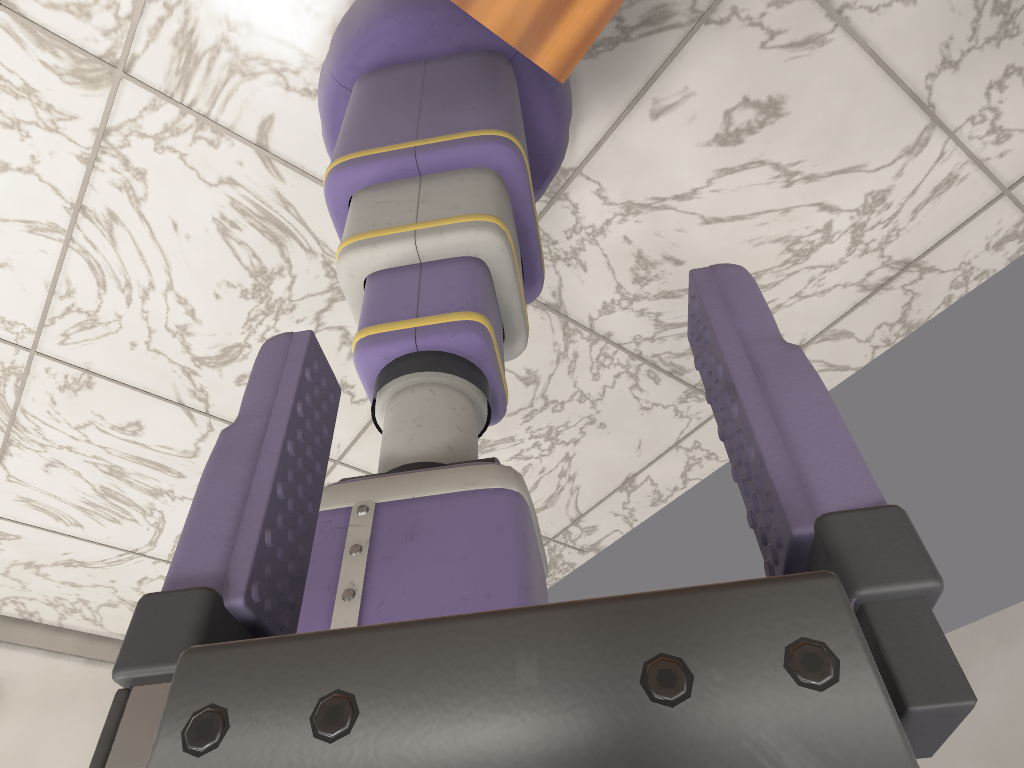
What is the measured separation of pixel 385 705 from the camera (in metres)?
0.065

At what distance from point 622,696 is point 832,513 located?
3.6 centimetres

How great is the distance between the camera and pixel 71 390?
1758 millimetres

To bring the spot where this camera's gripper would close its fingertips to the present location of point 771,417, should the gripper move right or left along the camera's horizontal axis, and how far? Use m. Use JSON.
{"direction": "right", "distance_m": 0.038}

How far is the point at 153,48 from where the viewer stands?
1.192 m

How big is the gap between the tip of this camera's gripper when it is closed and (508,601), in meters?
0.350

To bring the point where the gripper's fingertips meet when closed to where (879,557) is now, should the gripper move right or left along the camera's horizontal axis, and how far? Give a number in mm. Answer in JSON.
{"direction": "right", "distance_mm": 43}

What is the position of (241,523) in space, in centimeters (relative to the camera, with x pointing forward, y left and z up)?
(9.7, 3.8, -2.0)

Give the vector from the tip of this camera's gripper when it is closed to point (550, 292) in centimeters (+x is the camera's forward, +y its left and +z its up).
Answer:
(147.9, -9.2, 20.6)

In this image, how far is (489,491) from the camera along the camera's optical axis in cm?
51.5

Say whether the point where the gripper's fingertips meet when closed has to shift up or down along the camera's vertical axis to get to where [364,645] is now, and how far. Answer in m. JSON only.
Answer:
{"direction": "down", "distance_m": 0.036}

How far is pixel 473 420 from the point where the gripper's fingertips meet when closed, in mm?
531

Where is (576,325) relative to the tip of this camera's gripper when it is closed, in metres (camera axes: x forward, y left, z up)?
(1.549, -0.160, 0.134)

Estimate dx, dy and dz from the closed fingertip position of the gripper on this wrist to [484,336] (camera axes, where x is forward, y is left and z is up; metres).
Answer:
(0.539, 0.025, 0.037)

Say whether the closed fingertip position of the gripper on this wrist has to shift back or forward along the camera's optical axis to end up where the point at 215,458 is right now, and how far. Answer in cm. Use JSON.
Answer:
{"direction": "back", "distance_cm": 2.4}

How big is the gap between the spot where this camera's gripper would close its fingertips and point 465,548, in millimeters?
371

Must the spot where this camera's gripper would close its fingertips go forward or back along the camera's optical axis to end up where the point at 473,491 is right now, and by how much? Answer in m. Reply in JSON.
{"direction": "forward", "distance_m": 0.387}

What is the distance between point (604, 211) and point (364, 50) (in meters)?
0.620

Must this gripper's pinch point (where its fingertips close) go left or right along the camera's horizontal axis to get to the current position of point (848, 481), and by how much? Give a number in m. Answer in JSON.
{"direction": "right", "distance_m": 0.043}

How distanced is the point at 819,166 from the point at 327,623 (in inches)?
53.78
